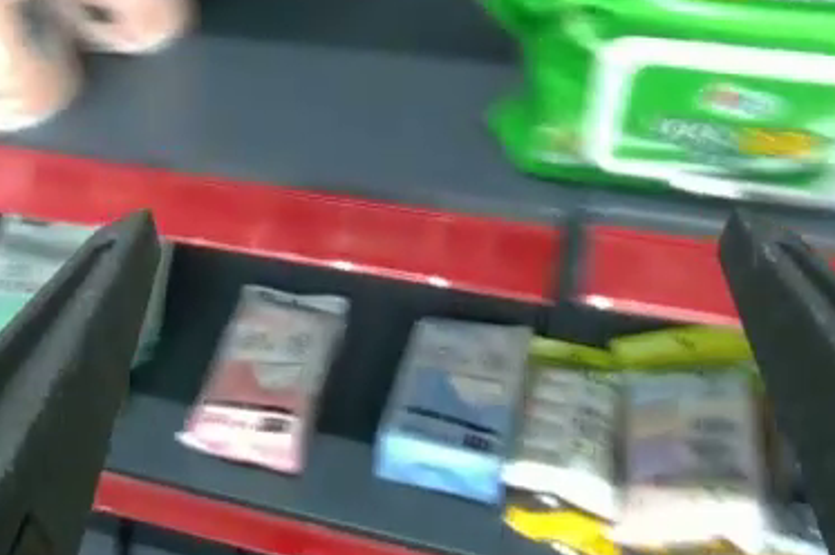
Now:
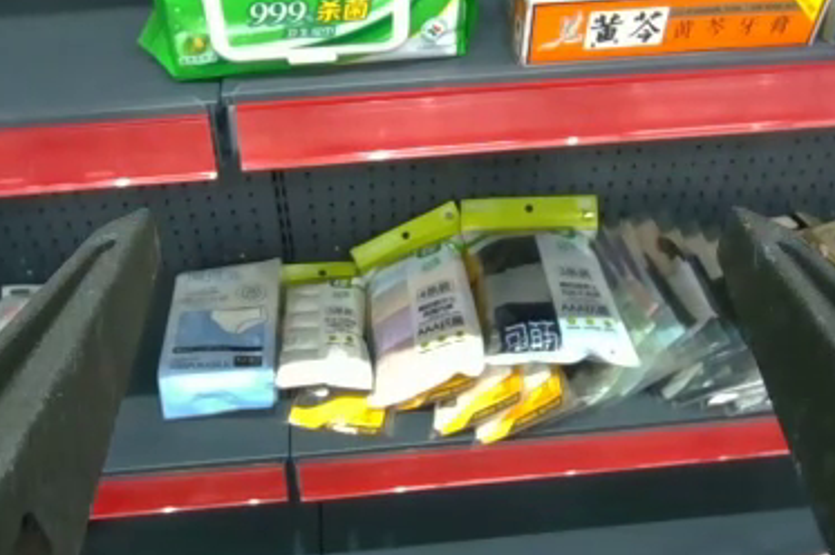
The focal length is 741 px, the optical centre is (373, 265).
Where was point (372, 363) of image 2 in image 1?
[619, 489]
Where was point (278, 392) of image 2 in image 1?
[503, 488]
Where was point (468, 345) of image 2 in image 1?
[744, 509]
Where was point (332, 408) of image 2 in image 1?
[558, 523]
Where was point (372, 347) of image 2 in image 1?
[622, 469]
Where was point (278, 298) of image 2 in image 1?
[523, 377]
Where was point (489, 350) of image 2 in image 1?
[769, 523]
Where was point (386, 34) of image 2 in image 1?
[822, 182]
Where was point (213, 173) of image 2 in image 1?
[546, 298]
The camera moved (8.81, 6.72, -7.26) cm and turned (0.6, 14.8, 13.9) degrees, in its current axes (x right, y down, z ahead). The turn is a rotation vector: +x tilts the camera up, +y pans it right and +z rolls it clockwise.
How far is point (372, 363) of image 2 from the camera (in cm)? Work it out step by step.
Same point in image 1: (619, 489)
Lens distortion: small
Without the rotation = (619, 489) rotated by (-0.6, -14.8, -13.9) degrees = (465, 445)
Disparity in x = 465 − 372 = 93 px
Pixels from centre = 465 − 373 = 92 px
Depth = (focal length × move right − pixels from centre × move ahead) ÷ disparity = (741 × 8.81 − 92 × (-7.26)) ÷ 93 = (6528.21 − (-667.92)) ÷ 93 = 7196.13 ÷ 93 = 77.4 cm
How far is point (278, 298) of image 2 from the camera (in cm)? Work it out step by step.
Same point in image 1: (523, 377)
Lens distortion: small
Without the rotation = (523, 377) rotated by (-0.6, -14.8, -13.9) degrees = (354, 367)
Disparity in x = 354 − 278 = 76 px
Pixels from centre = 354 − 373 = -19 px
Depth = (focal length × move right − pixels from centre × move ahead) ÷ disparity = (741 × 8.81 − (-19) × (-7.26)) ÷ 76 = (6528.21 − 137.94) ÷ 76 = 6390.27 ÷ 76 = 84.1 cm
